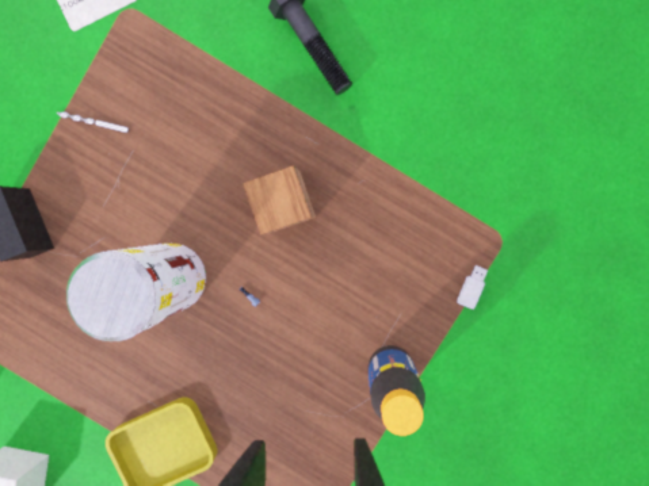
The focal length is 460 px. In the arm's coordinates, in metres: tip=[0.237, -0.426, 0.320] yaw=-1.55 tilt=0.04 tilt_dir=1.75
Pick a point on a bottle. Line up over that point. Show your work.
Bottle: pixel (396, 390)
Where the gripper would land: (339, 295)
Offset right in the image ≈ 0.046 m
Offset up in the image ≈ -0.058 m
Image right, in the arm's axes = (cos(yaw), sin(yaw)) = (cos(-1.55), sin(-1.55)) = (0.021, -1.000)
Image up, in the arm's axes = (-sin(yaw), cos(yaw)) = (1.000, 0.021)
Move = offset right * image right + offset up * image up = 0.046 * (0.021, -1.000) + (-0.058) * (1.000, 0.021) = (-0.057, -0.047) m
New position = tip + move = (0.237, -0.426) + (-0.057, -0.047) = (0.180, -0.473) m
Distance to move = sqrt((-0.057)^2 + (-0.047)^2) = 0.074 m
Lined up before the move (within 0.02 m)? 0.074 >= 0.02, so no
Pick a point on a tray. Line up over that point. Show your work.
Tray: pixel (163, 446)
Where the gripper would land: (339, 295)
Offset right in the image ≈ -0.179 m
Offset up in the image ≈ -0.148 m
Image right, in the arm's axes = (cos(yaw), sin(yaw)) = (cos(-1.55), sin(-1.55)) = (0.021, -1.000)
Image up, in the arm's axes = (-sin(yaw), cos(yaw)) = (1.000, 0.021)
Move = offset right * image right + offset up * image up = -0.179 * (0.021, -1.000) + (-0.148) * (1.000, 0.021) = (-0.152, 0.176) m
New position = tip + move = (0.237, -0.426) + (-0.152, 0.176) = (0.085, -0.250) m
Distance to move = sqrt((-0.152)^2 + 0.176^2) = 0.233 m
Lined up before the move (within 0.02 m)? 0.233 >= 0.02, so no
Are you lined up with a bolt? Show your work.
Bolt: pixel (249, 297)
Where the gripper would land: (339, 295)
Offset right in the image ≈ -0.087 m
Offset up in the image ≈ 0.001 m
Image right, in the arm's axes = (cos(yaw), sin(yaw)) = (cos(-1.55), sin(-1.55)) = (0.021, -1.000)
Image up, in the arm's axes = (-sin(yaw), cos(yaw)) = (1.000, 0.021)
Move = offset right * image right + offset up * image up = -0.087 * (0.021, -1.000) + 0.001 * (1.000, 0.021) = (-0.001, 0.087) m
New position = tip + move = (0.237, -0.426) + (-0.001, 0.087) = (0.236, -0.339) m
Distance to move = sqrt((-0.001)^2 + 0.087^2) = 0.087 m
Lined up (within 0.02 m)? 0.087 >= 0.02, so no
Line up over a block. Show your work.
Block: pixel (279, 201)
Where the gripper would land: (339, 295)
Offset right in the image ≈ -0.048 m
Offset up in the image ≈ 0.092 m
Image right, in the arm's axes = (cos(yaw), sin(yaw)) = (cos(-1.55), sin(-1.55)) = (0.021, -1.000)
Image up, in the arm's axes = (-sin(yaw), cos(yaw)) = (1.000, 0.021)
Move = offset right * image right + offset up * image up = -0.048 * (0.021, -1.000) + 0.092 * (1.000, 0.021) = (0.091, 0.050) m
New position = tip + move = (0.237, -0.426) + (0.091, 0.050) = (0.328, -0.376) m
Distance to move = sqrt(0.091^2 + 0.050^2) = 0.104 m
Lined up before the move (within 0.02 m)? 0.104 >= 0.02, so no
